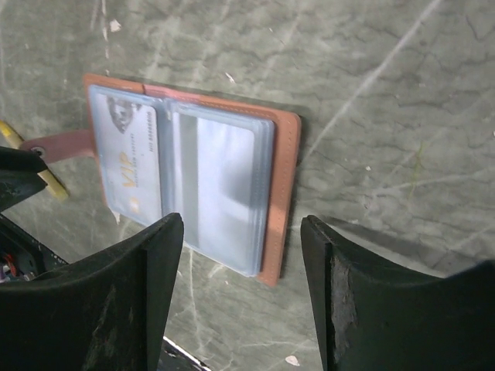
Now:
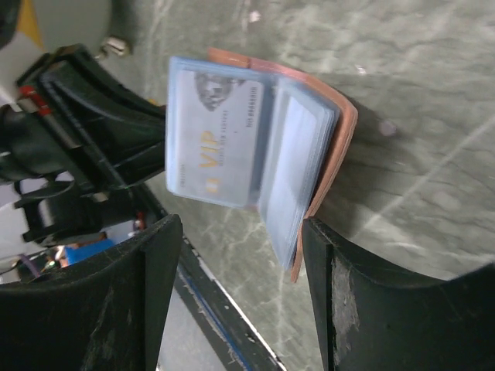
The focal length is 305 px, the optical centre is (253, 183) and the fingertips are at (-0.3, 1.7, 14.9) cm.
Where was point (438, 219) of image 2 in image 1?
[314, 200]
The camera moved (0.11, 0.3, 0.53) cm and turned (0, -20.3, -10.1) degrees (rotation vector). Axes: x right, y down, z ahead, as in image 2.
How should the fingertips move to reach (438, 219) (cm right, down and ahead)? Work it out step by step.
In image 1: (314, 200)
Lens distortion: small
With the camera's turn undone = (314, 200) rotated by (0, 20.3, 10.1) degrees = (435, 225)
Parallax in y = 225 - 219 = 6 px, too small to triangulate
Depth ≈ 13.0 cm
Right of the camera = (x - centre x) * depth / focal length = (438 - 253) * 13.0 / 305 = 7.9 cm
Down from the camera = (y - centre y) * depth / focal length = (219 - 183) * 13.0 / 305 = 1.5 cm
From the fingertips = (right, down, depth) - fingertips = (7.9, 1.5, 13.0) - (-0.3, 1.7, 14.9) = (8.2, -0.2, -1.9) cm
Between the fingers? no
